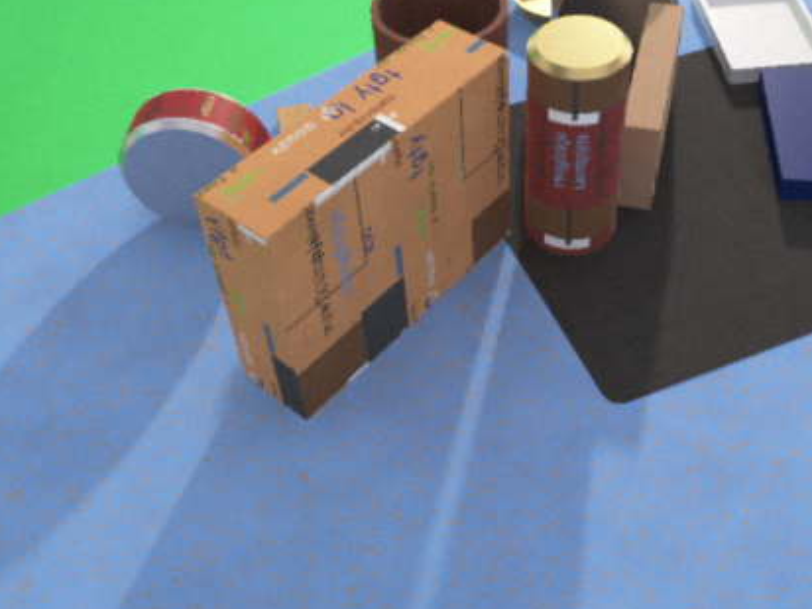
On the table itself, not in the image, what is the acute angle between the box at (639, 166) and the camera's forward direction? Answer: Around 21 degrees.
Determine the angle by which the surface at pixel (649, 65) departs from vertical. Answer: Around 90 degrees.
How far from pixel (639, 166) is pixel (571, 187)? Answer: Around 6 centimetres.
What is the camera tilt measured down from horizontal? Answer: Around 49 degrees.
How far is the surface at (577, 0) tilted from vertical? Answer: Around 1 degree.
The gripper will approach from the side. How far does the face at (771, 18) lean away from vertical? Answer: Around 90 degrees.
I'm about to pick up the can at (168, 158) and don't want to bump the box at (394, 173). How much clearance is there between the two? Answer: Around 7 centimetres.
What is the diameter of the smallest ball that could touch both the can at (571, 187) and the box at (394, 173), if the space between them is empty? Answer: Around 1 centimetre.
